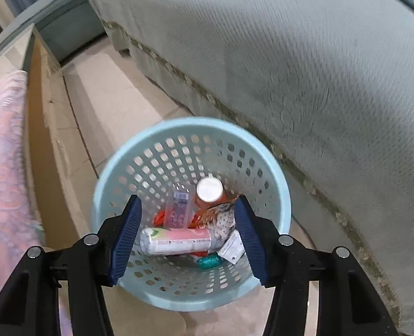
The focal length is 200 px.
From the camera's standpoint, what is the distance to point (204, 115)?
0.488m

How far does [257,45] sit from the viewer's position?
19.8 centimetres

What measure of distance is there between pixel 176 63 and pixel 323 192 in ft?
1.260

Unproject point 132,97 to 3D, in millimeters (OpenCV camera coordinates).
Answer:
(-276, -262, 696)

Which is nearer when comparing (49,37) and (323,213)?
(323,213)

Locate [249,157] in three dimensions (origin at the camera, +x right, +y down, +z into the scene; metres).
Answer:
(0.064, -0.016, 0.301)

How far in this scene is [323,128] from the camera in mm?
207

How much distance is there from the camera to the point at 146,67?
606 millimetres

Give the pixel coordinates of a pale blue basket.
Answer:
(190, 291)

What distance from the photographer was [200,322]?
15.23 inches

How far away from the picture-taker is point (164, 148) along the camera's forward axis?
33.7 cm

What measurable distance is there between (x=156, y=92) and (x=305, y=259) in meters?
0.727

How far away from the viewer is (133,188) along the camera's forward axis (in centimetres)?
33.8

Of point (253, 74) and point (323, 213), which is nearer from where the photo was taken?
point (253, 74)

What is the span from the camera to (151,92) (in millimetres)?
690

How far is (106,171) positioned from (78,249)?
24.3 cm

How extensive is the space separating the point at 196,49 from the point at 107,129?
0.493 metres

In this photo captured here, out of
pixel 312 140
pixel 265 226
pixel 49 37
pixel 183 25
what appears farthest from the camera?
pixel 49 37
